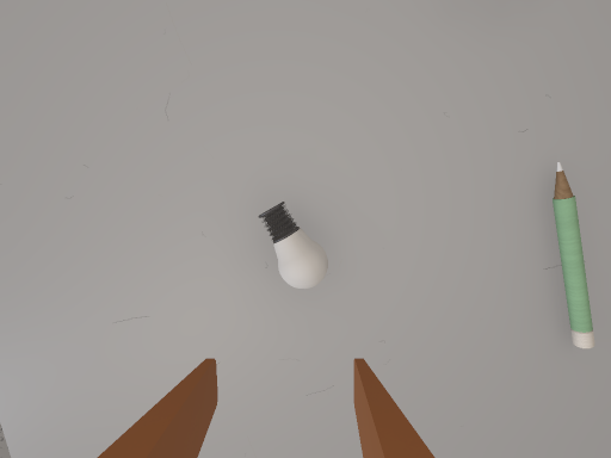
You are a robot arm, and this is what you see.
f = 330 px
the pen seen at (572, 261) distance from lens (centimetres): 18.2
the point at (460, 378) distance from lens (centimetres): 20.5
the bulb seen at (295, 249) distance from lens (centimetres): 17.1
